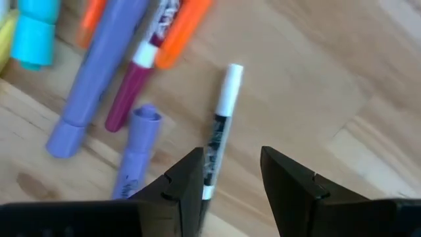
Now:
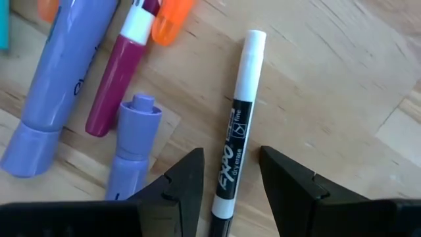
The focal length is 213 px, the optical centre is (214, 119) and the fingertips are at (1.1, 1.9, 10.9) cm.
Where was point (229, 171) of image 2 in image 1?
[209, 165]
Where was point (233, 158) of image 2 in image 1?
[214, 156]
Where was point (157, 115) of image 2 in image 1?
[158, 121]
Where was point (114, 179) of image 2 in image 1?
[125, 165]
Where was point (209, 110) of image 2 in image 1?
[197, 118]
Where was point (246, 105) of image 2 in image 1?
[224, 118]
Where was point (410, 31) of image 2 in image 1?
[358, 72]
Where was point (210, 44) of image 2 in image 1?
[200, 69]
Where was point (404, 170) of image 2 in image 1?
[347, 175]
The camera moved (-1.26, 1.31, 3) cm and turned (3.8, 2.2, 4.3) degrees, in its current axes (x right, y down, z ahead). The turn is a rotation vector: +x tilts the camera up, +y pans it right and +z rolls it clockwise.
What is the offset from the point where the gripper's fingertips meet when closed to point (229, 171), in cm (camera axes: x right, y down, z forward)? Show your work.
In image 1: (209, 165)
Lens distortion: small
With the camera's turn undone = (209, 165) rotated by (-3.8, -2.2, -4.3) degrees = (205, 181)
Disparity in x = 205 − 229 = -24 px
Pixels from centre = 205 − 214 = -9 px
Depth = (focal length × move right − pixels from centre × move ahead) ÷ disparity = (213 × (-1.26) − (-9) × 3) ÷ (-24) = (-268.38 − (-27)) ÷ (-24) = -241.38 ÷ (-24) = 10.1 cm
Right of the camera = (x − centre x) × depth ÷ focal length = (229 − 214) × 10.1 ÷ 213 = 0.7 cm
Down from the camera = (y − centre y) × depth ÷ focal length = (171 − 119) × 10.1 ÷ 213 = 2.5 cm
Offset = (right, down, depth) − fingertips = (0.7, 2.5, 10.1) − (1.1, 1.9, 10.9) = (-0.4, 0.6, -0.8) cm
Would closing now pinch that exact spot? yes
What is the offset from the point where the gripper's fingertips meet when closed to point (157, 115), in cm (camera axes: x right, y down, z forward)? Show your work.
In image 1: (158, 121)
Lens distortion: small
With the camera's turn undone = (158, 121) rotated by (-3.8, -2.2, -4.3) degrees = (150, 140)
Disparity in y = 140 − 115 = 25 px
Pixels from centre = 140 − 119 = 21 px
Depth = (focal length × move down − pixels from centre × move ahead) ÷ disparity = (213 × 1.31 − 21 × 3) ÷ 25 = (279.03 − 63) ÷ 25 = 216.03 ÷ 25 = 8.6 cm
Right of the camera = (x − centre x) × depth ÷ focal length = (157 − 214) × 8.6 ÷ 213 = -2.3 cm
Down from the camera = (y − centre y) × depth ÷ focal length = (115 − 119) × 8.6 ÷ 213 = -0.2 cm
Offset = (right, down, depth) − fingertips = (-2.3, -0.2, 8.6) − (1.1, 1.9, 10.9) = (-3.4, -2.1, -2.3) cm
Would closing now pinch that exact spot? no
